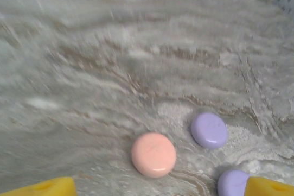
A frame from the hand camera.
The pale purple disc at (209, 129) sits 268 millimeters from the camera.
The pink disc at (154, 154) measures 48 millimeters across.
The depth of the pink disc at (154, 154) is 224 millimeters.
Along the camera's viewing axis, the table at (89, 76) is 275 millimeters out.
